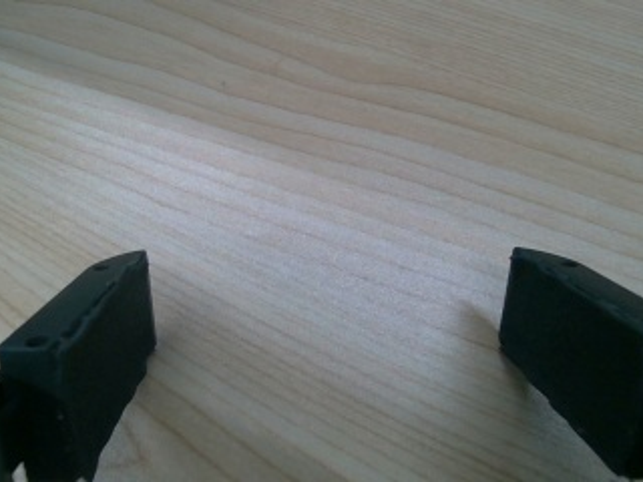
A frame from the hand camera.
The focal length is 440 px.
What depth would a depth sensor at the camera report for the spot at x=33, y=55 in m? 0.145 m.
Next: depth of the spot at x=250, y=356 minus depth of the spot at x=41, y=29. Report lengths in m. -0.051 m.
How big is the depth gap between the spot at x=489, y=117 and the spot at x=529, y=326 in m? 0.060 m.
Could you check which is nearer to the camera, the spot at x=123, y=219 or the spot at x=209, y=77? The spot at x=123, y=219.
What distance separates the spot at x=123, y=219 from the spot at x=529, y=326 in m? 0.100 m.
